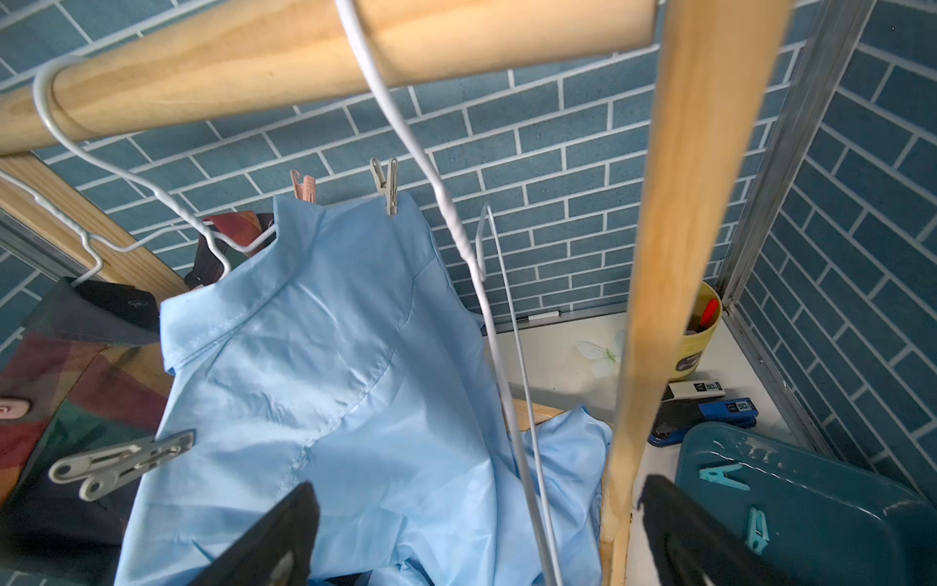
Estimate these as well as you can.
Seen from the camera, to align the gripper with the grey-white clothespin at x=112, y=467, should I move the gripper left or right?

left

From which side should air be blown at the grey-white clothespin to move it away from the photo's middle, right or left?

right

